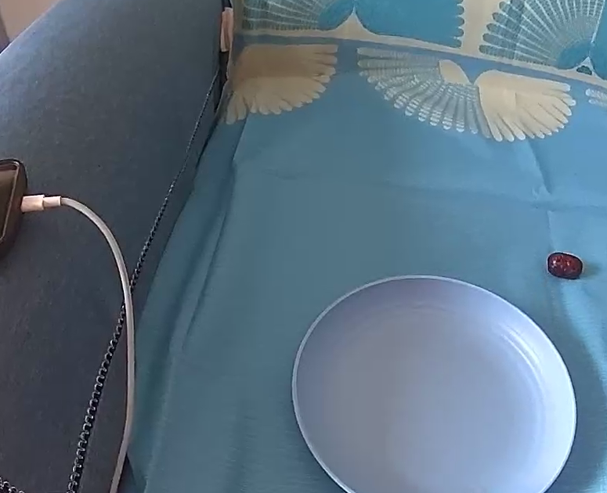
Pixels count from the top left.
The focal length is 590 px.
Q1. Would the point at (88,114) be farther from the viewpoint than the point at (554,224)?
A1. no

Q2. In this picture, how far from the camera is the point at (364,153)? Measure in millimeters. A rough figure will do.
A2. 585

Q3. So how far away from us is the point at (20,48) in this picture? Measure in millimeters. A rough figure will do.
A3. 453

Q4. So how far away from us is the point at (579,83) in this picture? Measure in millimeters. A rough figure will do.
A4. 675

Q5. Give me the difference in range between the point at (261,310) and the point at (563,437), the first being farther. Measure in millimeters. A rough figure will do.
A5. 88

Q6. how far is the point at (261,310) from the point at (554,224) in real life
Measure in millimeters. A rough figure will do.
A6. 292

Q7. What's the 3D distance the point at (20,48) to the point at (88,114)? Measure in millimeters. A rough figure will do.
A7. 134

